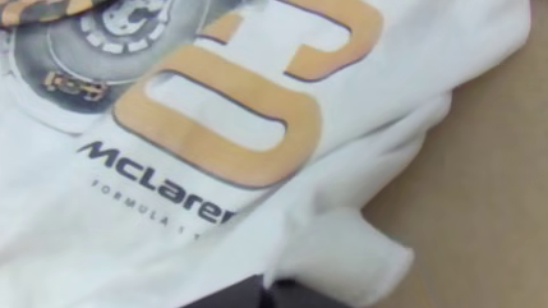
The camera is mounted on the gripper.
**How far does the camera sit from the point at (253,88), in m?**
0.196 meters

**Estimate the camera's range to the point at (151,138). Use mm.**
187 millimeters

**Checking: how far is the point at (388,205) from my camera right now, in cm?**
20.8 centimeters

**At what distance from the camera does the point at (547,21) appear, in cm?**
24.4 centimeters

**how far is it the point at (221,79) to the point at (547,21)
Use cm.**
21.9 centimeters

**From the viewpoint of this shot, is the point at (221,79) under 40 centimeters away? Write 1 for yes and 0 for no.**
1

